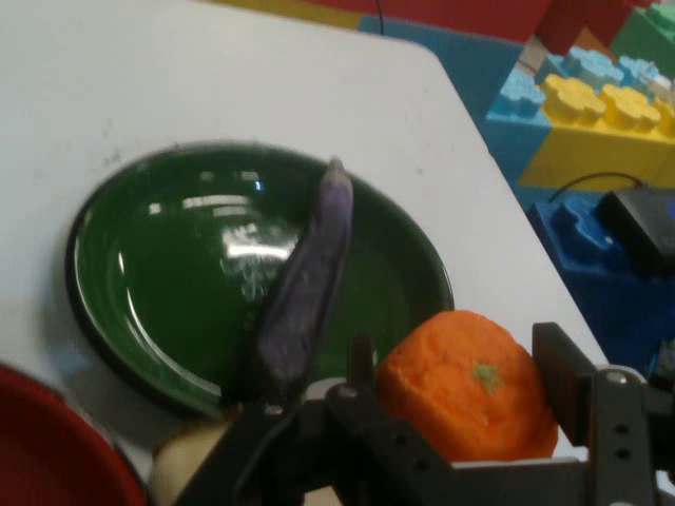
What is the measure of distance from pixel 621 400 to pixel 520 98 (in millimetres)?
1153

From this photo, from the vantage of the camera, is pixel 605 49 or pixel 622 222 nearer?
pixel 622 222

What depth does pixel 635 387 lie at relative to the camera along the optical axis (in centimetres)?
12.5

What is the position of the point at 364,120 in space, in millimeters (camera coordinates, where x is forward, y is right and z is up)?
(570, 23, 118)

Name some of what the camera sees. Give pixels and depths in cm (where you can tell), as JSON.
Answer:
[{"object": "pale fruit", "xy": [190, 462]}, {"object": "orange fruit", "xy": [470, 384], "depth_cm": 16.4}, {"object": "green plate", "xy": [136, 265], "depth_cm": 37.1}]

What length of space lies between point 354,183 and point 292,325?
0.472ft

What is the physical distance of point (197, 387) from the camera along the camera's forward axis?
0.331 metres

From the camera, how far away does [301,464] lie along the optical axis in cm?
13.3

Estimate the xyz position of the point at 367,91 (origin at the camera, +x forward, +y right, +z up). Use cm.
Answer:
(60.9, 2.8, 15.4)

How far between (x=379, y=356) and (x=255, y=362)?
0.096 m

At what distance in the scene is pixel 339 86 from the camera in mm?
597

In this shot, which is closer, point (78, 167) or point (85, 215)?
point (85, 215)

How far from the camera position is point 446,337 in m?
0.178

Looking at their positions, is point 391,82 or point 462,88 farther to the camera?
point 462,88

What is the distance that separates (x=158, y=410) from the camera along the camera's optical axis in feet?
1.048

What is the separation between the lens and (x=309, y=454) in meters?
0.134

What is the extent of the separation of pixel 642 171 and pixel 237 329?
51.22 inches

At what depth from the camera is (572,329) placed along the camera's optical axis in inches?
18.12
